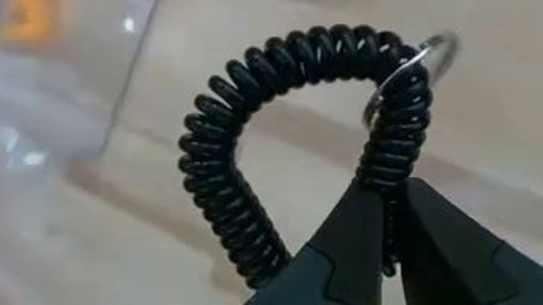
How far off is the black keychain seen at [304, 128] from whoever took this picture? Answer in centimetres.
approximately 23.3 cm

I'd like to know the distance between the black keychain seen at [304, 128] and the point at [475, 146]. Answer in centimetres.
approximately 7.5 cm

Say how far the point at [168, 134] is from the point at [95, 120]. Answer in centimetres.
approximately 4.9 cm

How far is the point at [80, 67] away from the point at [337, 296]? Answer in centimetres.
approximately 26.4 cm

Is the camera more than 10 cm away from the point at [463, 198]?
yep

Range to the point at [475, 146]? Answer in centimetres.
approximately 19.6 cm

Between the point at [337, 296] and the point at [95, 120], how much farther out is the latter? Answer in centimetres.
approximately 23.3 cm

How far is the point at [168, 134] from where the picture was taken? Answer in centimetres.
approximately 27.2 cm

